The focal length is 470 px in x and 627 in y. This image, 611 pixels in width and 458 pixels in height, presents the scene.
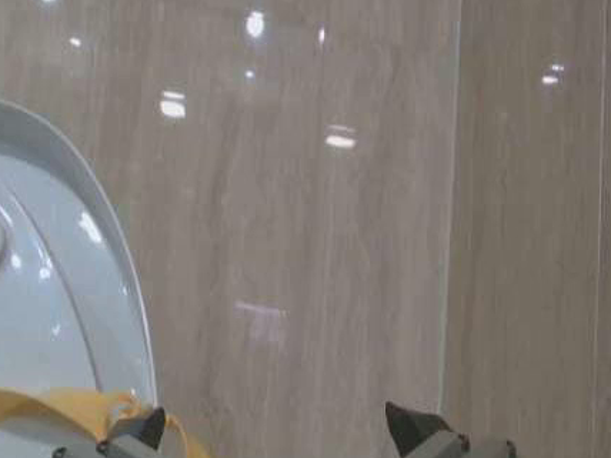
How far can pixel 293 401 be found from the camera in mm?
500

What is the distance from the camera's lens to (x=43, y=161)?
0.29m

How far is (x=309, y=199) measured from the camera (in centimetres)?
55.3

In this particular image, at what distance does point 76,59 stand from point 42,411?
457 millimetres

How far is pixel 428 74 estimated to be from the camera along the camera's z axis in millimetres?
599

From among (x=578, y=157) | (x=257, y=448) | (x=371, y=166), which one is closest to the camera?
(x=578, y=157)

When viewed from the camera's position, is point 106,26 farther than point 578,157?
Yes

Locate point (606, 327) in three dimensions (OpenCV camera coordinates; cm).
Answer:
(21.7, 5.4, 34.8)

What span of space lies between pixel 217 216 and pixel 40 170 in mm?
259

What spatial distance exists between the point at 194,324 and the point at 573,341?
0.36 meters

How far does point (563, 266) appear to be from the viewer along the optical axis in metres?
0.40

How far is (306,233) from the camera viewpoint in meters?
0.54

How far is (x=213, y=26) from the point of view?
0.59 metres

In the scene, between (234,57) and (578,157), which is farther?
(234,57)

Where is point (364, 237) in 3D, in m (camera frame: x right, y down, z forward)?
(0.069, 0.008, 0.549)

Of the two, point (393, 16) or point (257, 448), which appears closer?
point (257, 448)

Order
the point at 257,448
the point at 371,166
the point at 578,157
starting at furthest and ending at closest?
1. the point at 371,166
2. the point at 257,448
3. the point at 578,157

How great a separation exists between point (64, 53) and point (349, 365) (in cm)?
45.4

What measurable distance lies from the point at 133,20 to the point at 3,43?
0.542 ft

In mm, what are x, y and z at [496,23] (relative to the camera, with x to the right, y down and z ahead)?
(213, -173, 552)

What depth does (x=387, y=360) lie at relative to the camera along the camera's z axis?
1.708 ft

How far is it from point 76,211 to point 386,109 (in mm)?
402

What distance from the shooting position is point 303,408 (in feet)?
1.64
